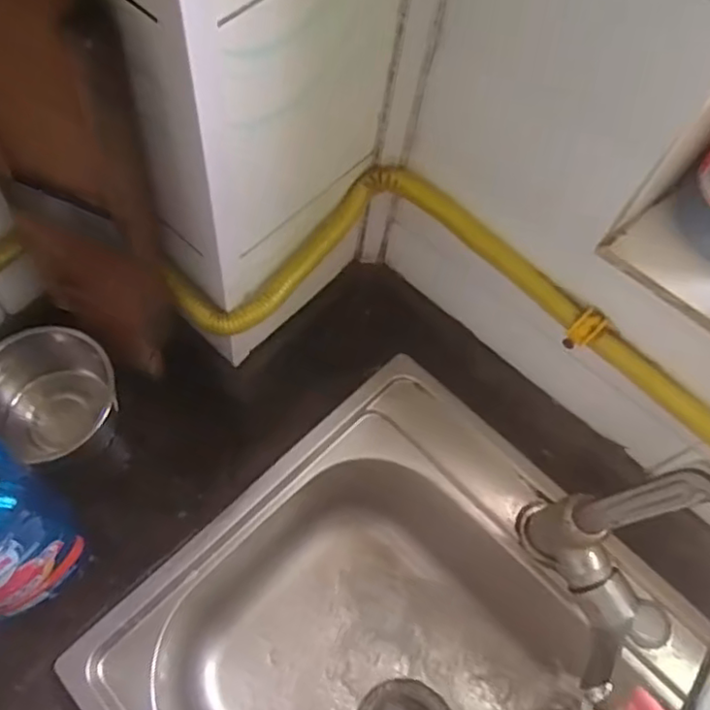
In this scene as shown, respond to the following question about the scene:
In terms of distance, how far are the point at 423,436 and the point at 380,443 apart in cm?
4.3

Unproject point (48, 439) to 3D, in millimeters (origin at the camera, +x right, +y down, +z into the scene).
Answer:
(-316, 87, 635)

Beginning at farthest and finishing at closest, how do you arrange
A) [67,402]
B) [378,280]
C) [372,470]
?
[372,470] > [378,280] > [67,402]

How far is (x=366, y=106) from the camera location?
0.482 metres

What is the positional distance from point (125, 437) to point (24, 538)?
22.0cm

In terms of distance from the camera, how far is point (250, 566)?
0.711 m

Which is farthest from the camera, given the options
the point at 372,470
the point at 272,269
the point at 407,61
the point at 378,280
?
the point at 372,470

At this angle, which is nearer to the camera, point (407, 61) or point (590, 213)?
point (407, 61)

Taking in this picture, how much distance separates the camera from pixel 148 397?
64.6 centimetres

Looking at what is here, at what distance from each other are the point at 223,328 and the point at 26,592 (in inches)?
10.24

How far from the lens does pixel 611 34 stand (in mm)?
475

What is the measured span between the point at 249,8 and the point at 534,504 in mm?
506

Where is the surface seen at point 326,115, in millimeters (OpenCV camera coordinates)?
(-22, -171, 452)

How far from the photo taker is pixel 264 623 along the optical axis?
72.6cm

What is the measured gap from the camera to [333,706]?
71.3cm

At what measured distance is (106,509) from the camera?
2.074 feet

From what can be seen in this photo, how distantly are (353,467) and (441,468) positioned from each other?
0.670ft

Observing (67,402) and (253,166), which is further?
(67,402)

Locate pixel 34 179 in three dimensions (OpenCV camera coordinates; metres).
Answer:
(-0.226, -0.123, 0.425)

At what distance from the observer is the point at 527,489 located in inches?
25.58

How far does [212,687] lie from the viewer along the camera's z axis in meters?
0.681

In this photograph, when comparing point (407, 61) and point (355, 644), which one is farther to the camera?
point (355, 644)

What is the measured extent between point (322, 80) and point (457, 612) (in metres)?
0.626
